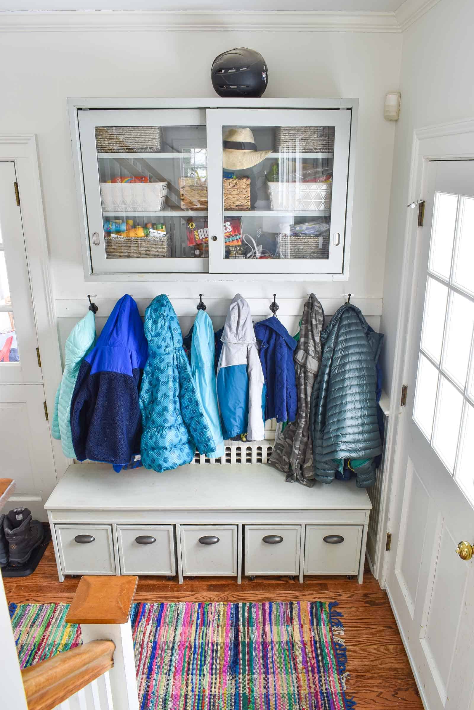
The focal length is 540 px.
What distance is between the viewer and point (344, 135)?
84.7 inches

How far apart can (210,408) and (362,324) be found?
83 centimetres

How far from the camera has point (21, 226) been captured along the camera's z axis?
2564mm

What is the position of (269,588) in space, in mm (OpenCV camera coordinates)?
(156, 1134, 2611)

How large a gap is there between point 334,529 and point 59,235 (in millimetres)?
1919

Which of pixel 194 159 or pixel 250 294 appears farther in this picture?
pixel 250 294

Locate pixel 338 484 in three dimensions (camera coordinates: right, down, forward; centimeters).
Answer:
(51, 65, 268)

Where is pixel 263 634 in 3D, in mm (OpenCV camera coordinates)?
(115, 1217, 2342)

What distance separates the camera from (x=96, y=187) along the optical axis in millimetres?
2227

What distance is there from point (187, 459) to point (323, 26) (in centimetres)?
200

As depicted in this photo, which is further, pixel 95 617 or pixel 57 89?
pixel 57 89

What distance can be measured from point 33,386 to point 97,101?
56.6 inches

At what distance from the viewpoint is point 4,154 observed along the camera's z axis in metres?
2.46

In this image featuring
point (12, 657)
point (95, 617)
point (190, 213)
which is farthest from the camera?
point (190, 213)

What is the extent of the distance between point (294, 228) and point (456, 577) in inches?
57.5

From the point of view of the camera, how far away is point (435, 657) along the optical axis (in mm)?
1935

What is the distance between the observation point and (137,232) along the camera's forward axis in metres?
2.32

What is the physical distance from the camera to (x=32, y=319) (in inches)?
106

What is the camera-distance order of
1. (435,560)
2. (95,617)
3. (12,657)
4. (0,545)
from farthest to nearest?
(0,545) → (435,560) → (95,617) → (12,657)

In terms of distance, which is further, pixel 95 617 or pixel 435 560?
pixel 435 560

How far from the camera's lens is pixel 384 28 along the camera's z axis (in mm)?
2297

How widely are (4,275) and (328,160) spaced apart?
5.37 feet

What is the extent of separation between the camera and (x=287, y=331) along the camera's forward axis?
266 cm
